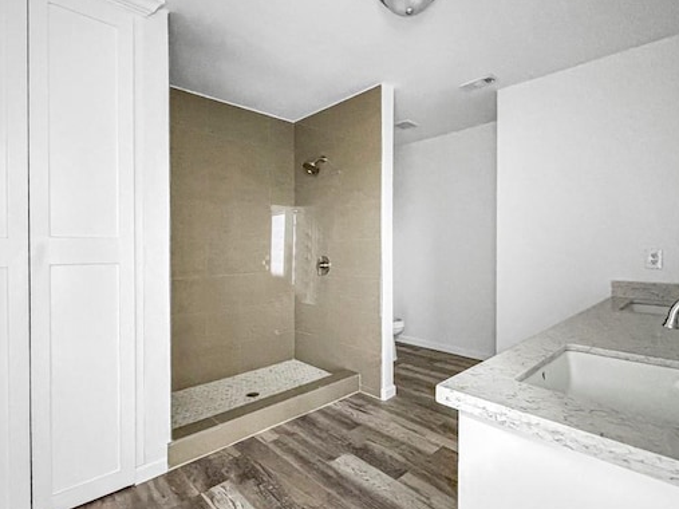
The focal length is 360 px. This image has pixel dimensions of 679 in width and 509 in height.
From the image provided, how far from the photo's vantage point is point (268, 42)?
2.24 metres

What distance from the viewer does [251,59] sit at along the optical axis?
2.43 meters

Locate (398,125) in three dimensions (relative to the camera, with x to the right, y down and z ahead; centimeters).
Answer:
(59, -127, 374)

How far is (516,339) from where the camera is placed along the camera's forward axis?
8.78 ft

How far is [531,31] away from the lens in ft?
6.92

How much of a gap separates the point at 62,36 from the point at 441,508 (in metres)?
2.51

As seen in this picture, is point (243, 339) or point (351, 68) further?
point (243, 339)

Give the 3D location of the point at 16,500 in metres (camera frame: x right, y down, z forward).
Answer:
(-1.26, 0.96, 1.35)

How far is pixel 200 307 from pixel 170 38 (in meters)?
1.81

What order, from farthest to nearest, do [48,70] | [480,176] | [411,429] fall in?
[480,176] → [411,429] → [48,70]

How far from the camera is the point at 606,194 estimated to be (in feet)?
7.63

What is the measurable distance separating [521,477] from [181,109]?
10.1 feet

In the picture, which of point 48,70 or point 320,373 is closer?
point 48,70

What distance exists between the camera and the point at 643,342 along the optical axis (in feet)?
3.59

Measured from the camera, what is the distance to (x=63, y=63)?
155 cm

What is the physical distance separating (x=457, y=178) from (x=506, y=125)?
1.18 meters

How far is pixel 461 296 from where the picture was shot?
3865 millimetres

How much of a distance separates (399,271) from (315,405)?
2.40 m

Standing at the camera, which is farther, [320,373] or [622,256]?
[320,373]

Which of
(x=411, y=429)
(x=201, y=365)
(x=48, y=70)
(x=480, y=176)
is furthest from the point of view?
(x=480, y=176)

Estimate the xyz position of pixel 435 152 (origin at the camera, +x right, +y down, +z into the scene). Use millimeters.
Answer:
(1080, -1125, 4157)

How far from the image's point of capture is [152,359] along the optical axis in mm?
1722

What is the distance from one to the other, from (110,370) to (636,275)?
293 centimetres
